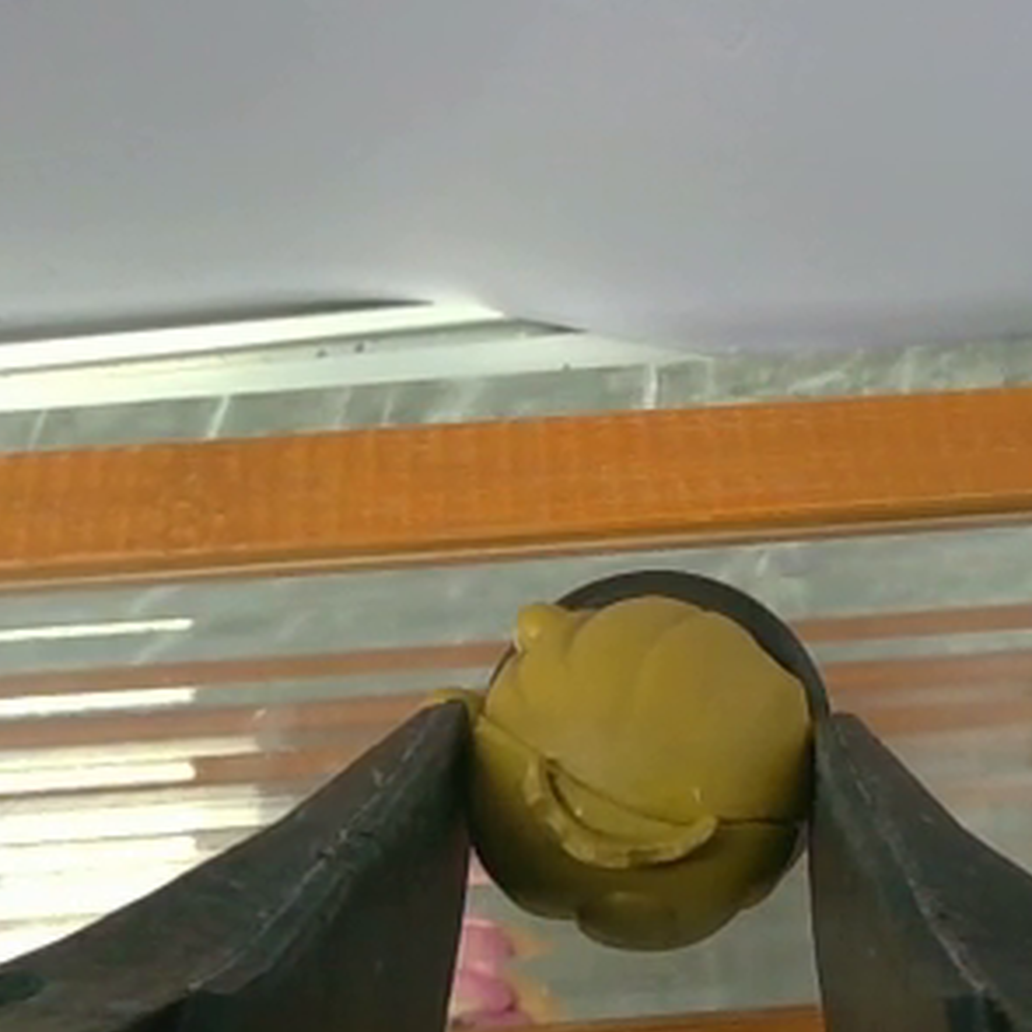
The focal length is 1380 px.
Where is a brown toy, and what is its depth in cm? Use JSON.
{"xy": [638, 736], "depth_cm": 12.7}
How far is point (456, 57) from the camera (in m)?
0.392
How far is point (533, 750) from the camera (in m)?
0.129
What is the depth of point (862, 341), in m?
0.537
